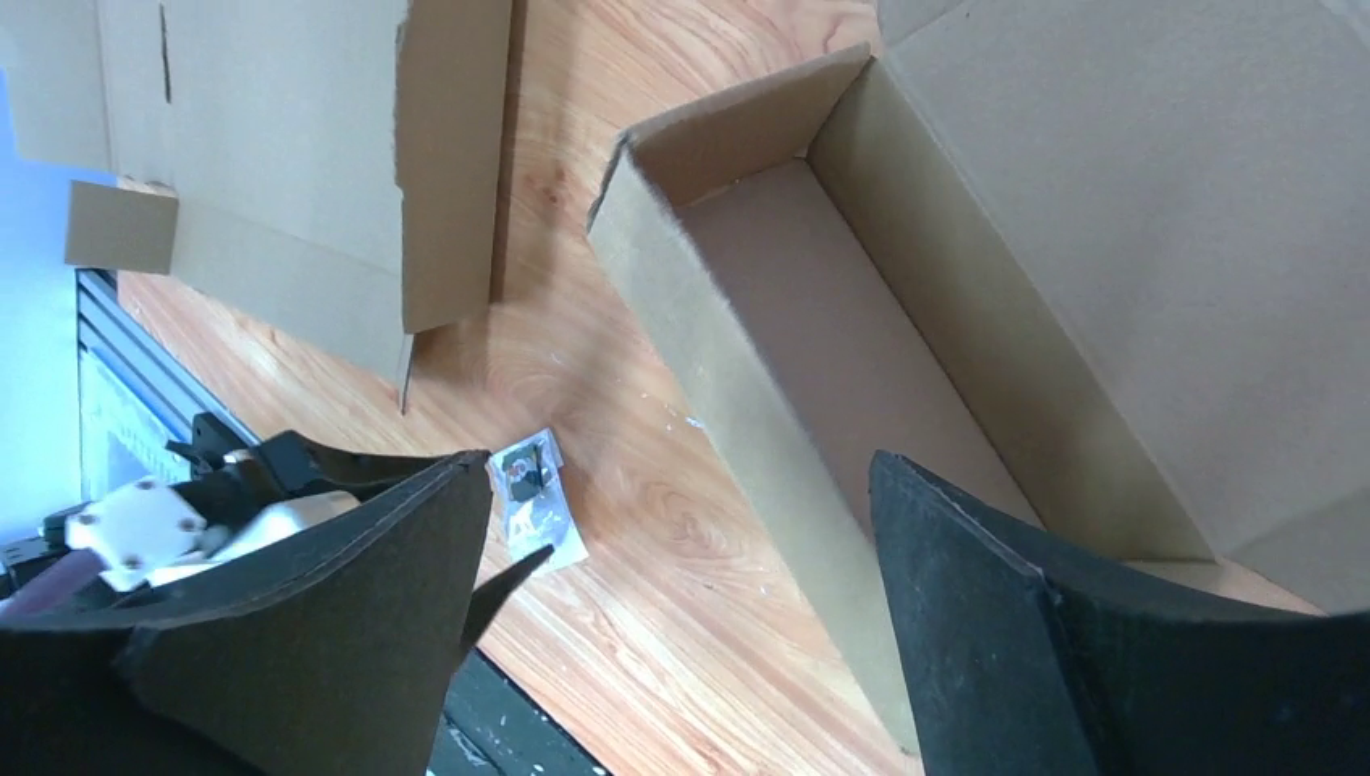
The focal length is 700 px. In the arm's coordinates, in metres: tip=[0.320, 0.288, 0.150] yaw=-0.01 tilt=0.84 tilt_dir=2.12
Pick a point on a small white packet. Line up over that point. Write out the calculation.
Small white packet: pixel (525, 464)
Where the gripper would land: (846, 373)
Offset right in the picture: about -0.161 m
Offset up in the picture: about -0.059 m
Picture right, in the arm's axes = (cos(yaw), sin(yaw)) = (cos(-0.01), sin(-0.01)) = (1.000, -0.010)
Picture up, in the arm's axes = (-sin(yaw), cos(yaw)) = (0.010, 1.000)
Move = offset right * picture right + offset up * picture up = -0.161 * (1.000, -0.010) + (-0.059) * (0.010, 1.000) = (-0.162, -0.057) m
Target = tip + move = (0.320, 0.288) + (-0.162, -0.057) = (0.158, 0.231) m
Distance to move = sqrt((-0.162)^2 + (-0.057)^2) = 0.172 m
Lined up before the move (within 0.02 m)? 0.172 >= 0.02, so no
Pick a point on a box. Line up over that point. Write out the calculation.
Box: pixel (293, 120)
Where the gripper would land: (846, 373)
Offset right in the picture: about -0.332 m
Offset up in the picture: about 0.124 m
Picture right, in the arm's axes = (cos(yaw), sin(yaw)) = (cos(-0.01), sin(-0.01)) = (1.000, -0.010)
Picture up, in the arm's axes = (-sin(yaw), cos(yaw)) = (0.010, 1.000)
Move = offset right * picture right + offset up * picture up = -0.332 * (1.000, -0.010) + 0.124 * (0.010, 1.000) = (-0.331, 0.127) m
Target = tip + move = (0.320, 0.288) + (-0.331, 0.127) = (-0.011, 0.415) m
Distance to move = sqrt((-0.331)^2 + 0.127^2) = 0.355 m
Lined up before the move (within 0.02 m)? 0.355 >= 0.02, so no
